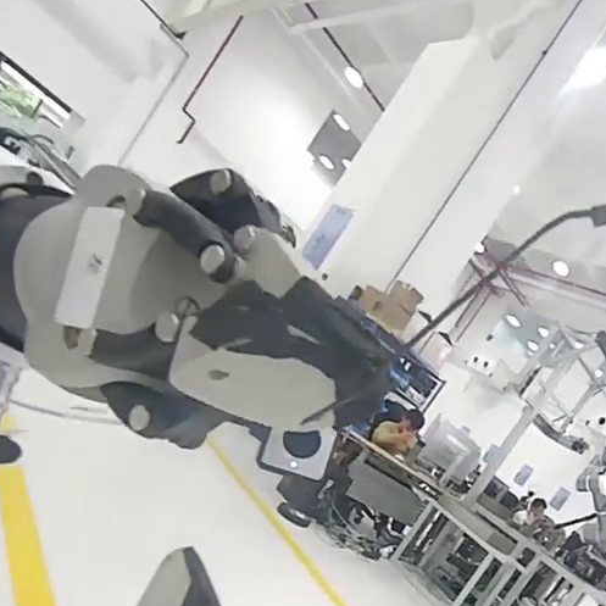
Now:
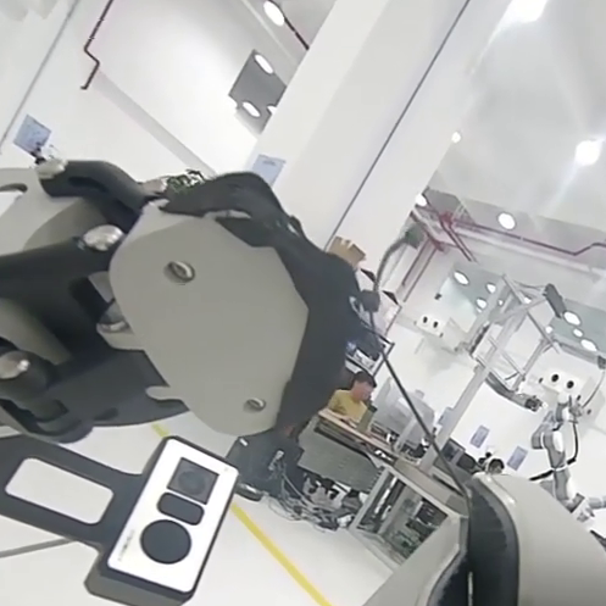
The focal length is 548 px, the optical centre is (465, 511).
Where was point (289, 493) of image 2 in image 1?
[335, 521]
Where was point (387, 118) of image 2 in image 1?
[452, 172]
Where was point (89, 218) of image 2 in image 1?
moved
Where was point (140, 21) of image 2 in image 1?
[234, 85]
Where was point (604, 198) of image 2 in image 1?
out of view
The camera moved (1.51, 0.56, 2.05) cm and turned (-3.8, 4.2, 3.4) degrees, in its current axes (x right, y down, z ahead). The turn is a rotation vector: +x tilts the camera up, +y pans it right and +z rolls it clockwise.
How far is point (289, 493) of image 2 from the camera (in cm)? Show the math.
In image 1: (335, 521)
Lens distortion: small
With the camera's turn undone = (335, 521) rotated by (3.8, -4.2, -3.4) degrees = (291, 494)
Shift in x = 291 - 289 = 2 px, too small to triangulate
Depth ≈ 397.6 cm
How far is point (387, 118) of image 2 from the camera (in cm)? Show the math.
In image 1: (452, 172)
Lens distortion: small
With the camera's turn undone = (452, 172) rotated by (3.8, -4.2, -3.4) degrees = (388, 120)
Shift in y = 120 - 118 = 2 px, too small to triangulate
Depth ≈ 484.0 cm
